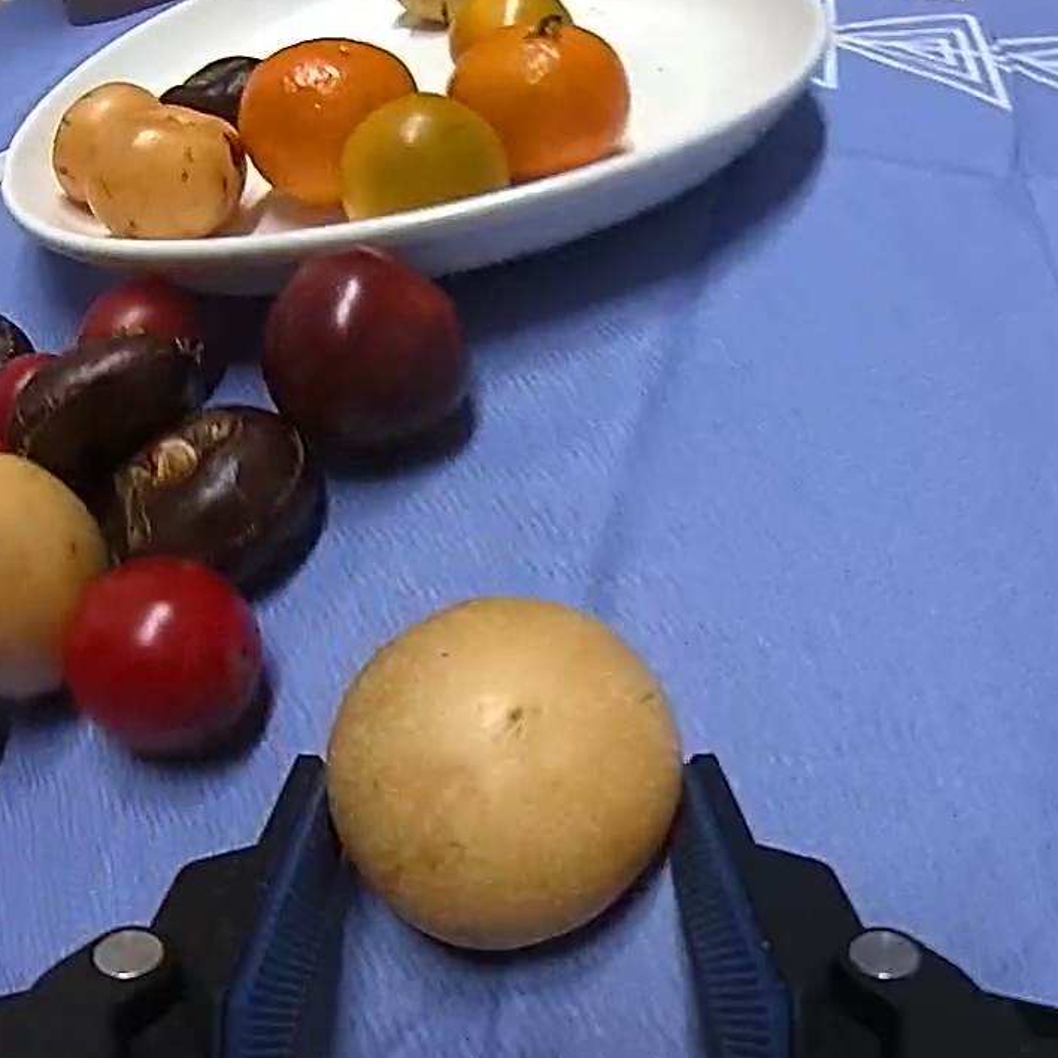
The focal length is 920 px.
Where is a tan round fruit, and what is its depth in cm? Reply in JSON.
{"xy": [503, 767], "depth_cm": 10.1}
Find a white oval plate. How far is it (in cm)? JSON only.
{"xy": [742, 6], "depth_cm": 25.8}
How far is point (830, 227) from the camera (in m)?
0.209
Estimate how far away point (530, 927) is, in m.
0.103
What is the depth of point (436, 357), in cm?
16.3
